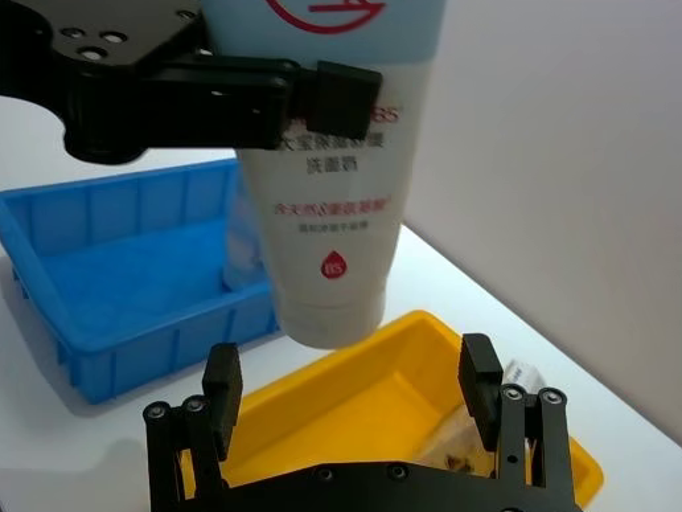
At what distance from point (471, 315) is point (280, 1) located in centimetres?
46.9

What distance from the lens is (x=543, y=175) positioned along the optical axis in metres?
0.519

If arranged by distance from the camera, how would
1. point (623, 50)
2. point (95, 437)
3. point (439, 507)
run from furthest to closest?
point (623, 50), point (95, 437), point (439, 507)

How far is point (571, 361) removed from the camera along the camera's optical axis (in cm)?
53.7

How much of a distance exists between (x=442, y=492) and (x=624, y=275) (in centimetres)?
45.9

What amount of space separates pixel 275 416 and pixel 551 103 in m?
0.377

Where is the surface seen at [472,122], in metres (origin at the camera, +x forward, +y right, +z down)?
(0.555, 0.138, -0.140)

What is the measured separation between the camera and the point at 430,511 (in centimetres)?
10.5

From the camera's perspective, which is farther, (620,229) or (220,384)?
(620,229)

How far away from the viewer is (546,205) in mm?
526

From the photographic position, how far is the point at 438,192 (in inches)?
24.17

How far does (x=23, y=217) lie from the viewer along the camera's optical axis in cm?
40.6

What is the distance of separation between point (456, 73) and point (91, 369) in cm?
44.6

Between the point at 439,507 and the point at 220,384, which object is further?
the point at 220,384

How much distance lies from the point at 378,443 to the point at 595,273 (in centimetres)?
28.1

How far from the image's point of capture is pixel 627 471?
448 mm

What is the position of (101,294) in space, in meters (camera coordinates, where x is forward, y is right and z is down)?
(0.436, -0.205, 0.033)

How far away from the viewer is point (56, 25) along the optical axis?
0.113 m

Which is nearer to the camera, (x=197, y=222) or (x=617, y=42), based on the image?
(x=617, y=42)

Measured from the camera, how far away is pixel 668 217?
45.3 cm

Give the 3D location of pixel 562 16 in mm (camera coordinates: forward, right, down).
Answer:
(464, 194, -209)

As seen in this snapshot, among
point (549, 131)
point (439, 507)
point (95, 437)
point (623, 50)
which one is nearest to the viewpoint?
point (439, 507)

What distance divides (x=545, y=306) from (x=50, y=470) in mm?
480
